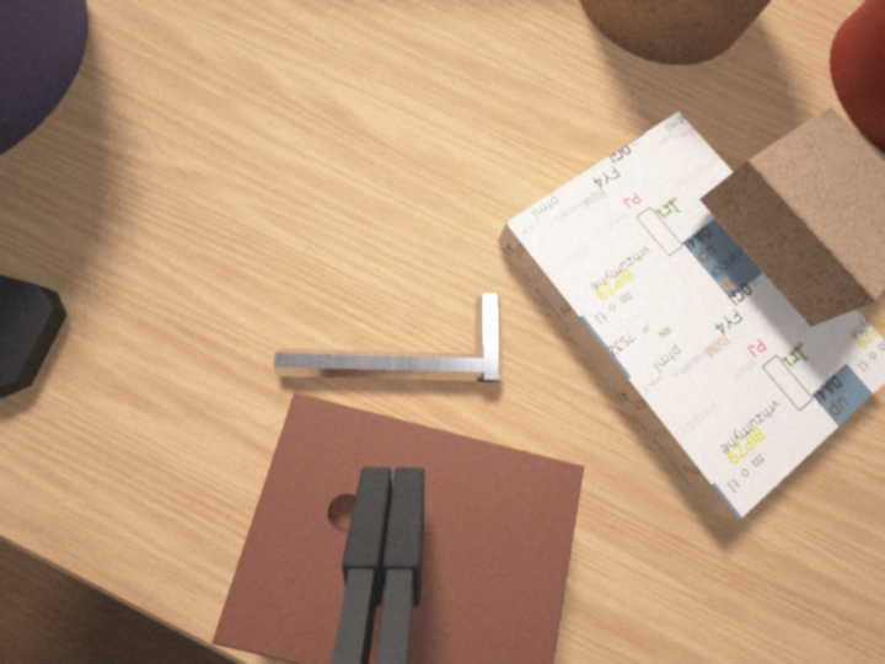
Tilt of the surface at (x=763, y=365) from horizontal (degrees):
0
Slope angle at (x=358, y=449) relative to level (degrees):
0
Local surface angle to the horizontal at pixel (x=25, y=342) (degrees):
12
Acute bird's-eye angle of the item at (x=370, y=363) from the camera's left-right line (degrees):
1
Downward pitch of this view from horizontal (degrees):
75
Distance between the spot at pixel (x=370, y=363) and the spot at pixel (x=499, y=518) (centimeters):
6
